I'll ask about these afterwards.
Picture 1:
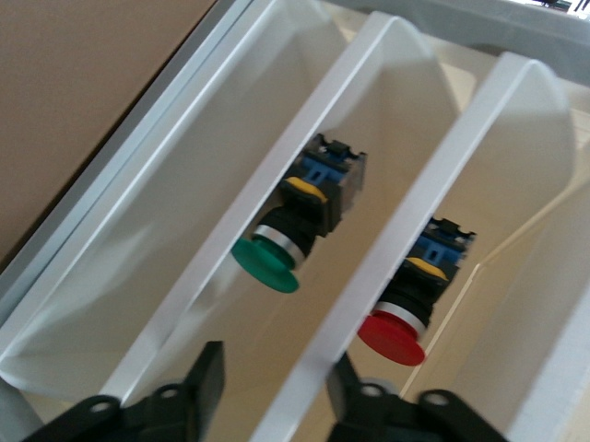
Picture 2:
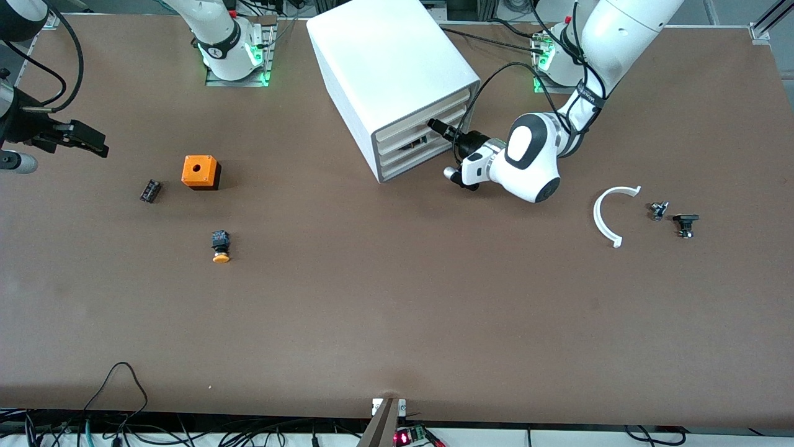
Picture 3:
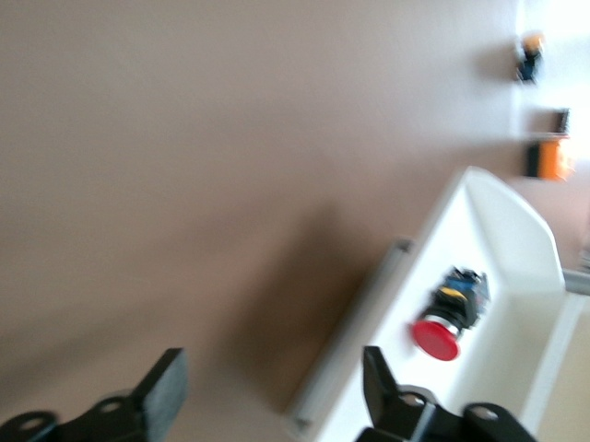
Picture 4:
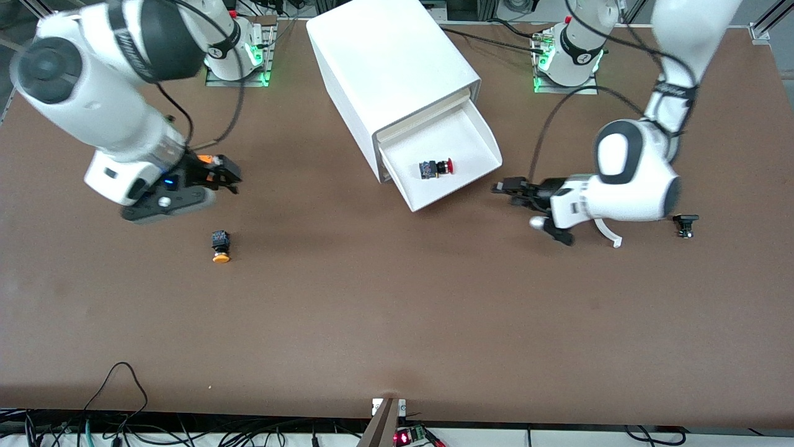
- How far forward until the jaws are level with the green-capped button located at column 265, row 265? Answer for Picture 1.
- 0.6 centimetres.
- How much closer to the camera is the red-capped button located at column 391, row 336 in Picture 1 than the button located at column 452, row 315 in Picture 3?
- 11.4 centimetres.
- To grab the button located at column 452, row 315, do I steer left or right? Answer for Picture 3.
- Right.
